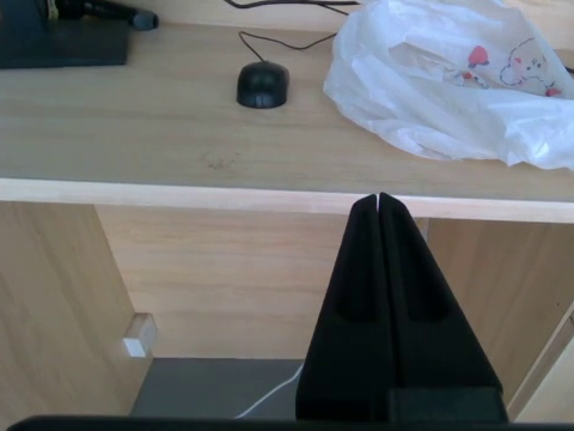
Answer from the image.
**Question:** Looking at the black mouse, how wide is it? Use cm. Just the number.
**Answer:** 4.9

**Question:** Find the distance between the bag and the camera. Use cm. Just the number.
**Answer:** 24.4

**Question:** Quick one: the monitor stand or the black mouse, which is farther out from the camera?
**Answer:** monitor stand

